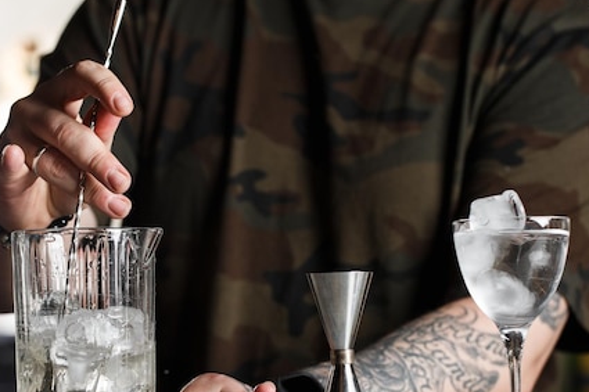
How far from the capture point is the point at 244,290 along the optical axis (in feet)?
5.80

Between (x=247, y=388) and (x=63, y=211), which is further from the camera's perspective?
(x=63, y=211)

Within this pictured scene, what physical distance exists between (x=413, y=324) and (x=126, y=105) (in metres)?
0.50

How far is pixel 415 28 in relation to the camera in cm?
188

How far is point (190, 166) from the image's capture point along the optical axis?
183 cm

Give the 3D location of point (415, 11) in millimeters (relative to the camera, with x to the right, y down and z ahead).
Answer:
(168, -256, 1892)

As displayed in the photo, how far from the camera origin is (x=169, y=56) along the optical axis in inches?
74.8

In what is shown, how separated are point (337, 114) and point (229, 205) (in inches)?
7.5

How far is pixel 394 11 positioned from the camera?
1891 mm

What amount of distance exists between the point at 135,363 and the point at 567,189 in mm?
770

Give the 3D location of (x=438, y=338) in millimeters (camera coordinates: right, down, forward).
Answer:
(159, 157, 1490)

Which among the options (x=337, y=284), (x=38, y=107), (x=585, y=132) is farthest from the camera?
(x=585, y=132)

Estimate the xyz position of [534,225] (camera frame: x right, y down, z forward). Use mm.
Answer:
(194, 24, 1095)

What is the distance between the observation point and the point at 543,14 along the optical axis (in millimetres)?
1823

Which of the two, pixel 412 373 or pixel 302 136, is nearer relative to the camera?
pixel 412 373

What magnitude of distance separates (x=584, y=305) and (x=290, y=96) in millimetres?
515

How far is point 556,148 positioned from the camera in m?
1.69

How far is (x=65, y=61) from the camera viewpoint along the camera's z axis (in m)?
1.88

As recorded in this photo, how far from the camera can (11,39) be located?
3.51m

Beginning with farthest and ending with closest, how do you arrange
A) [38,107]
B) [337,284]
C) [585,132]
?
[585,132]
[38,107]
[337,284]

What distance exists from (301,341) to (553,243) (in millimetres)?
706

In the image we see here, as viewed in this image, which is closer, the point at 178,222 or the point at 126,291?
the point at 126,291

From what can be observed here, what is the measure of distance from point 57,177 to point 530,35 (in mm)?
766
